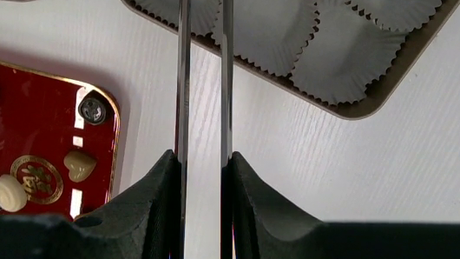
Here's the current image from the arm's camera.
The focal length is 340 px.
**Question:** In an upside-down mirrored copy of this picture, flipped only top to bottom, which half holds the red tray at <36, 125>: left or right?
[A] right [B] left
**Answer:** B

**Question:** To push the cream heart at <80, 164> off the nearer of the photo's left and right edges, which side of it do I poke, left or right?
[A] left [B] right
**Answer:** B

